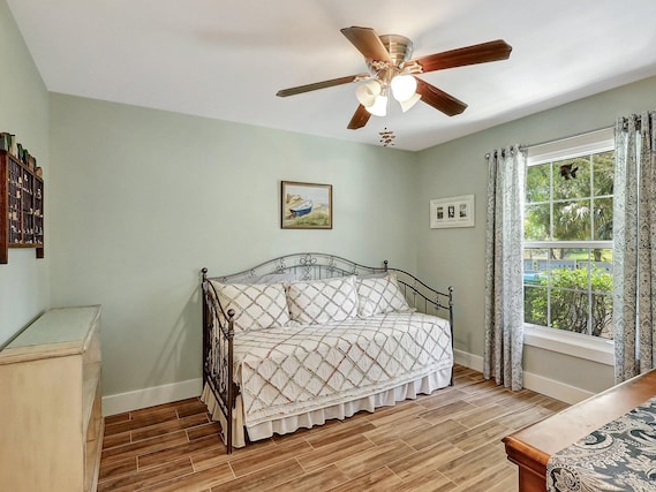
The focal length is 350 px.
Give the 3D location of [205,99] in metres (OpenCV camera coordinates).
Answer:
(-0.95, -1.14, 2.76)

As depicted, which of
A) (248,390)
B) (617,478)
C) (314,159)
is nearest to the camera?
(617,478)

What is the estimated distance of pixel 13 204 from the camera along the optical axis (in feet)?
5.46

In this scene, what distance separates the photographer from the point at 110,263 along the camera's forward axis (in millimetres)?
2809

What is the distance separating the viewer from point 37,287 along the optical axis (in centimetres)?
225

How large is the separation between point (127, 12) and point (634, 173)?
126 inches

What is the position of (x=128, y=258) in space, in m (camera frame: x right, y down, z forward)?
(-1.60, 0.10, 2.87)

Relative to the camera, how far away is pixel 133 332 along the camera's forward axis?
9.48ft

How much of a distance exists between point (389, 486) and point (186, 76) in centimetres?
281

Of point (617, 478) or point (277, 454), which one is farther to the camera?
point (277, 454)

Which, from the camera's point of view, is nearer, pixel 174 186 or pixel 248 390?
pixel 248 390

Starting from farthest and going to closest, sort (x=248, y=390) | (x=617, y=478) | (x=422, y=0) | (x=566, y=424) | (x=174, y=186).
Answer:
(x=174, y=186)
(x=248, y=390)
(x=422, y=0)
(x=566, y=424)
(x=617, y=478)

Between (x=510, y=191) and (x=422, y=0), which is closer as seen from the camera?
(x=422, y=0)

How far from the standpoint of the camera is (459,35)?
74.2 inches

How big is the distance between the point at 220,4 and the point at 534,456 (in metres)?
2.13

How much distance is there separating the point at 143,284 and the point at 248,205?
111cm

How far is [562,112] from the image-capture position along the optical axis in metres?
2.86

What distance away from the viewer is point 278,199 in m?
3.49

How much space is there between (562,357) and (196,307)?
3.14m

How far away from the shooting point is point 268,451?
2.28 metres

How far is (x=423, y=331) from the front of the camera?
304 cm

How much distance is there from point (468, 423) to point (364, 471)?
3.18 ft

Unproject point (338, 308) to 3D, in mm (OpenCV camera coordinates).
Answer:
(98, 579, 3292)
